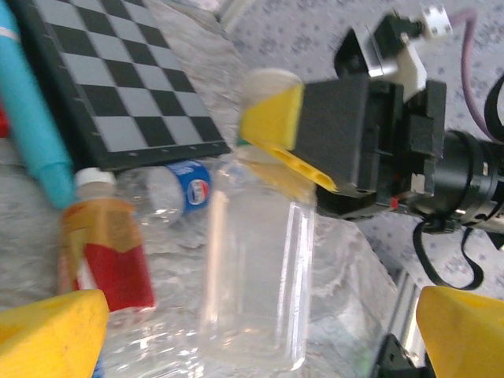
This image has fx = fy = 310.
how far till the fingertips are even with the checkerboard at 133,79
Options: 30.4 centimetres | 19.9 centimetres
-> 30.4 centimetres
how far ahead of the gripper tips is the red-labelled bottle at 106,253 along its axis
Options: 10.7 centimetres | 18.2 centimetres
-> 10.7 centimetres
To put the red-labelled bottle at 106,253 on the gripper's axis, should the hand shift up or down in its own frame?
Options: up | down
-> down
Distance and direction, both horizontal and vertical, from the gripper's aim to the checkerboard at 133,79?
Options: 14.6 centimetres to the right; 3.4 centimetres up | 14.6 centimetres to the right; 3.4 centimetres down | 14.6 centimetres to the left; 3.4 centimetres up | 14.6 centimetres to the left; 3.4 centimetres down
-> 14.6 centimetres to the left; 3.4 centimetres up
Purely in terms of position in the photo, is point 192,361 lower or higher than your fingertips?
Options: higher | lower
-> lower
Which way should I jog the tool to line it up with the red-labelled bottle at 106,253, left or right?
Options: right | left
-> left
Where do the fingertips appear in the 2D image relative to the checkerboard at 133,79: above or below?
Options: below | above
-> below
